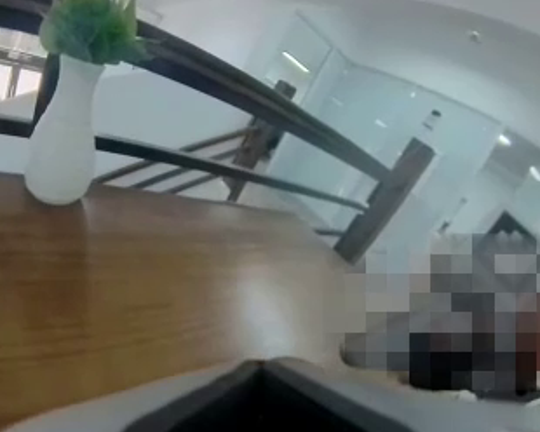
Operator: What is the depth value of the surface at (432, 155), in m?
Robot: about 1.562 m
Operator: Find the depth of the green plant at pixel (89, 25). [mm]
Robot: about 222 mm
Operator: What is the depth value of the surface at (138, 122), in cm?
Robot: about 181.0 cm
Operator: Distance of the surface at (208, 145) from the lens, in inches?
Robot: about 89.8 in
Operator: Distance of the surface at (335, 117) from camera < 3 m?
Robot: no
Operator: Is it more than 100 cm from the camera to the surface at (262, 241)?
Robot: no
